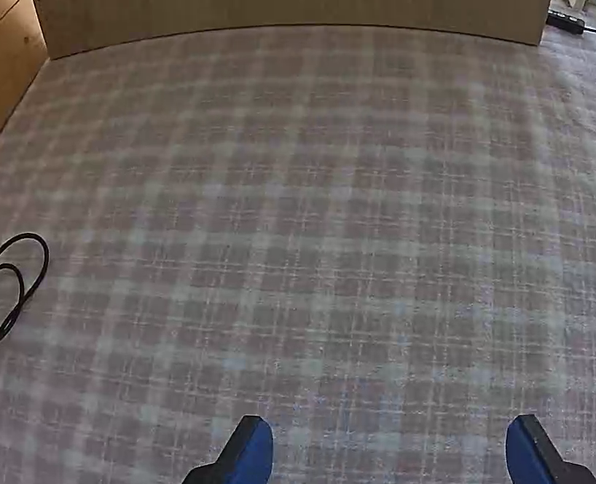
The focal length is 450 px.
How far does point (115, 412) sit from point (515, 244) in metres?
0.272

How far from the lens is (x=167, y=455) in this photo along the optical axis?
22.9 centimetres

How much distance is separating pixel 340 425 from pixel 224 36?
1.239ft

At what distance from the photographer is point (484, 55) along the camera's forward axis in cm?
35.6

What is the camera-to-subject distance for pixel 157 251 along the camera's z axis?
0.988 feet

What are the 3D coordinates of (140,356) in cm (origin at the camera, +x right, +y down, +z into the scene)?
(-10.1, 6.7, 26.2)

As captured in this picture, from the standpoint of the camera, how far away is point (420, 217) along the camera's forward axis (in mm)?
278

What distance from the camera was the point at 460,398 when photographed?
217 millimetres

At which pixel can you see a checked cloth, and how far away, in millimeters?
[367, 217], 285 millimeters

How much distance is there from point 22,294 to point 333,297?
0.818ft

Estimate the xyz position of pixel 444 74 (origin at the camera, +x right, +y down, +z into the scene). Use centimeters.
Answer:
(11.7, -14.5, 34.7)

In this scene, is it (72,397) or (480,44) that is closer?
(72,397)

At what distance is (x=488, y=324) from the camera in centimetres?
23.6

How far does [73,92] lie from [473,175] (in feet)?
1.339

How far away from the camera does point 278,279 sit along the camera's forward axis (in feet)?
0.889

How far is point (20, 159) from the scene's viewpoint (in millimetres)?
393

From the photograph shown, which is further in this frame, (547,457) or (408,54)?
(408,54)
